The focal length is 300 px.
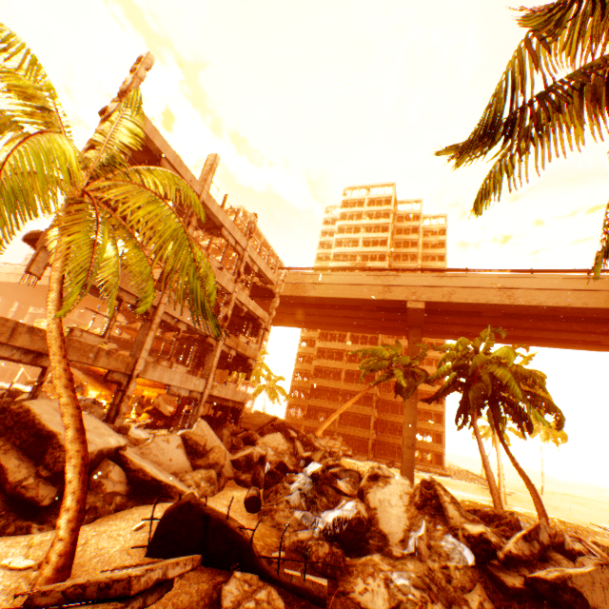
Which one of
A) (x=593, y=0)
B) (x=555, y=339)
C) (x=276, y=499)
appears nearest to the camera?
(x=593, y=0)

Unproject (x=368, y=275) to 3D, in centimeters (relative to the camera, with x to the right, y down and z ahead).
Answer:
(676, -305, 3203)

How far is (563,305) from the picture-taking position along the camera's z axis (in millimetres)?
25719

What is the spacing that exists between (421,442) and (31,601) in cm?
5318

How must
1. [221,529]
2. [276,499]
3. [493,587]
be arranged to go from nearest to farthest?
[221,529] < [493,587] < [276,499]

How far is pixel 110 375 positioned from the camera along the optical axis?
11672mm

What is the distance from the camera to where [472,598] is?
21.6 feet

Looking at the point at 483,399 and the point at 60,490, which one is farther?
the point at 483,399

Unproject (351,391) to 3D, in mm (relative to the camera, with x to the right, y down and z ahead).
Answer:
(6975, 12894, 45094)

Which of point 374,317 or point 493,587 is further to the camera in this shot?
point 374,317

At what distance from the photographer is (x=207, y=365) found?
1736 cm

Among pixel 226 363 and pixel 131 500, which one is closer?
pixel 131 500

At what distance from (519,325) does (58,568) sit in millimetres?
36591

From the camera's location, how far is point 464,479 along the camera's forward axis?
126ft

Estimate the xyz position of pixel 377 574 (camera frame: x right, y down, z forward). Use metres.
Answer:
(1.66, 6.16, 6.96)

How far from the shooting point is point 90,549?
5.87m

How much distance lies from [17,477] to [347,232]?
2282 inches

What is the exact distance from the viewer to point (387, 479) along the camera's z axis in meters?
10.7

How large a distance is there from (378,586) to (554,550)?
5183mm

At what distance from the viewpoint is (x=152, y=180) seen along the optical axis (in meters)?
6.55

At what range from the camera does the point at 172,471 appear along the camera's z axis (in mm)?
10883

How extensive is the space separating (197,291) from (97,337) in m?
8.29

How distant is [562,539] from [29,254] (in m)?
108
